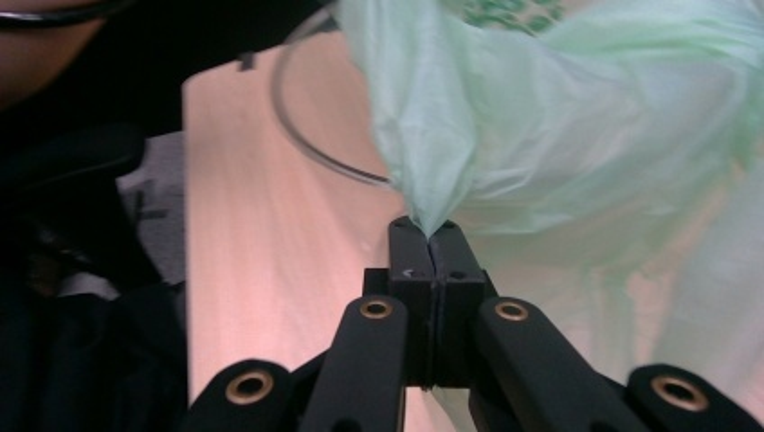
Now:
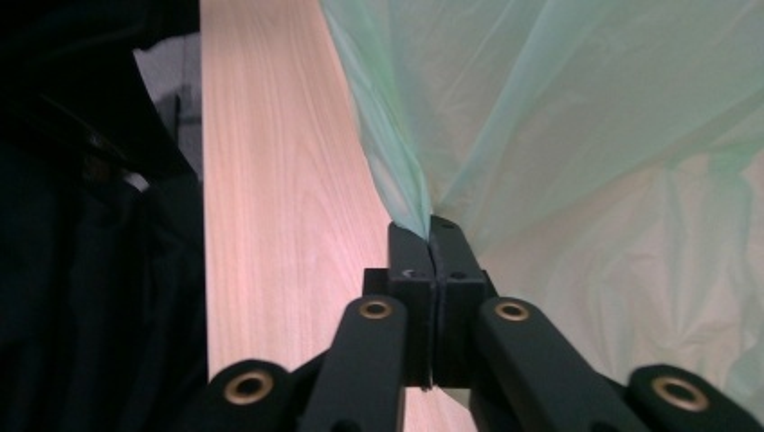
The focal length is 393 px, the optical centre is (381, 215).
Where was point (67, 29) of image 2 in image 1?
[57, 160]
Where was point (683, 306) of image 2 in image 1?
hidden
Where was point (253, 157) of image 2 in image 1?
[233, 280]
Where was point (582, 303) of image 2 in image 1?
hidden
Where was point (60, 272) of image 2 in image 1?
[31, 400]
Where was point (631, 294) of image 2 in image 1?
hidden
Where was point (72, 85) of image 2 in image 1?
[54, 207]
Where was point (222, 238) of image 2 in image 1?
[205, 359]
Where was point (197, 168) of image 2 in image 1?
[157, 263]
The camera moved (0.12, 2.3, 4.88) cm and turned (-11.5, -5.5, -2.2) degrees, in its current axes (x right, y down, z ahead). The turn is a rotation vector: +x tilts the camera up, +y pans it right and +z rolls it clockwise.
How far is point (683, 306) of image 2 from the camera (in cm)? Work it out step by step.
Match in image 1: hidden, so can't triangulate
Depth ~ 18.3 cm
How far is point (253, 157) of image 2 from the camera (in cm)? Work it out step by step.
Match in image 1: (233, 280)
Lens distortion: small
Without the rotation = (233, 280) rotated by (11.5, 5.5, 2.2) degrees = (275, 195)
Parallax in y = 195 - 157 = 38 px
Pixels from centre = 195 - 215 = -20 px
Depth = (focal length * move down - pixels from centre * move ahead) / parallax = (393 * 2.3 - (-20) * 4.88) / 38 = (903.9 - (-97.6)) / 38 = 1001.5 / 38 = 26.4 cm
